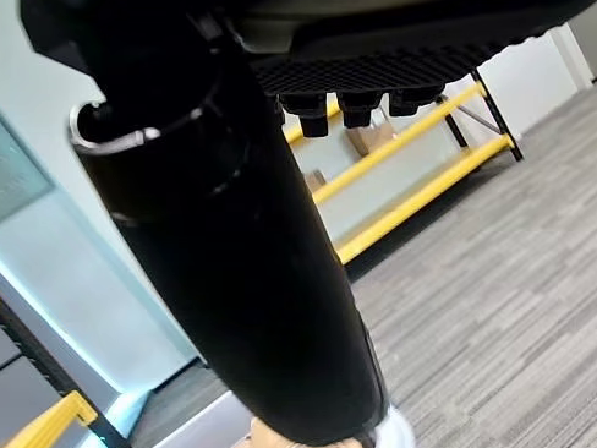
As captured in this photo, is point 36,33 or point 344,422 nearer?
point 36,33

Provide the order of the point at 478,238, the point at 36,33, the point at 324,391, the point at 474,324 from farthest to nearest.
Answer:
the point at 478,238 > the point at 474,324 > the point at 324,391 > the point at 36,33

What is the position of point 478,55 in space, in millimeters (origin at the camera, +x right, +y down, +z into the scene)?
(31, -29, 62)

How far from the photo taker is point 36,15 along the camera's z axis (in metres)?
0.053

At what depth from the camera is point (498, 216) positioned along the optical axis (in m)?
1.961

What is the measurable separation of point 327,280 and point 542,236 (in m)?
1.743

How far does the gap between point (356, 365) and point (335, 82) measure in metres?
0.060

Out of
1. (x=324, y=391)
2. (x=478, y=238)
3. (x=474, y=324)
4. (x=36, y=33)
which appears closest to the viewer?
(x=36, y=33)

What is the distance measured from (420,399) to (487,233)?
1.080 metres

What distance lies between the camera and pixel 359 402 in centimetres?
8.2

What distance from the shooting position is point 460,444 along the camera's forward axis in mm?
875

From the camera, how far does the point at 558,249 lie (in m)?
1.330

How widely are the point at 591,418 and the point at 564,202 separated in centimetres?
121.4

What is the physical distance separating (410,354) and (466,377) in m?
0.319

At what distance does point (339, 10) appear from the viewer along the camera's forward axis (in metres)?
0.053

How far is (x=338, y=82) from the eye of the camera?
0.075 m

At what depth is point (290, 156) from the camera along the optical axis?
0.068 meters

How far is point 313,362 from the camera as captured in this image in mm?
74

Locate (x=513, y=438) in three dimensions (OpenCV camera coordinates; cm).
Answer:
(47.7, 47.6, 79.4)

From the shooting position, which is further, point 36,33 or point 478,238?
point 478,238

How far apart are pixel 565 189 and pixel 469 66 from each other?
6.893 feet

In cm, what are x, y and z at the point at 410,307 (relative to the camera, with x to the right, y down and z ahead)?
(52.5, 39.0, 169.7)

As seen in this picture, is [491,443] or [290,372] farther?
[491,443]
